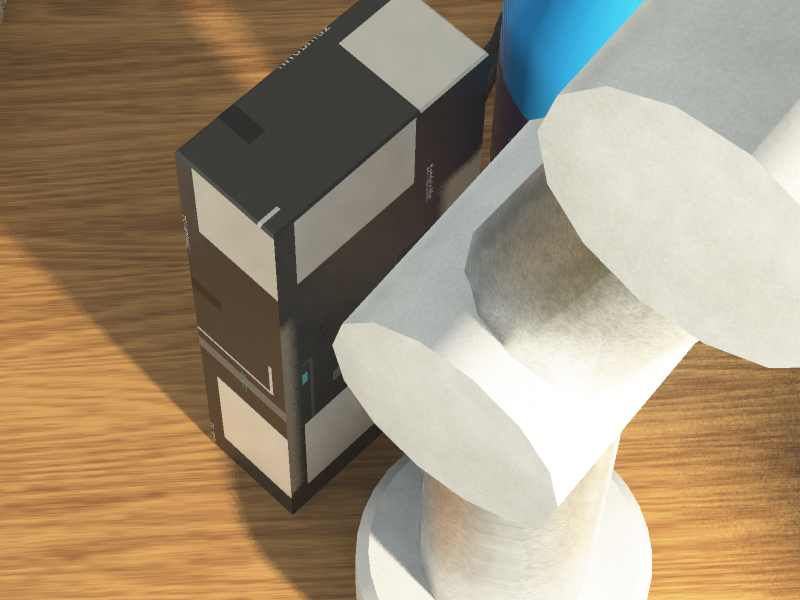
Which is more close to camera, the spot at (161, 419) or the spot at (341, 278)? The spot at (341, 278) is closer to the camera.
From where this photo was taken, how far away is the box near (320, 225) in mm? Approximately 632mm.
At what distance from the camera does the spot at (666, 93) appear in mm? 410mm from the camera.
Determine the additional camera distance of the spot at (153, 172) over the spot at (406, 73). (in mm) Around 198mm deeper.
What's the straight distance from the box near (320, 225) over to the spot at (666, 93) in mm? ~233mm
So how far away from us is the spot at (392, 209) in this picture in mm? Its depth is about 664mm.
Checking: how far is the spot at (415, 196) from my camera right now in mm? Roughly 670mm.
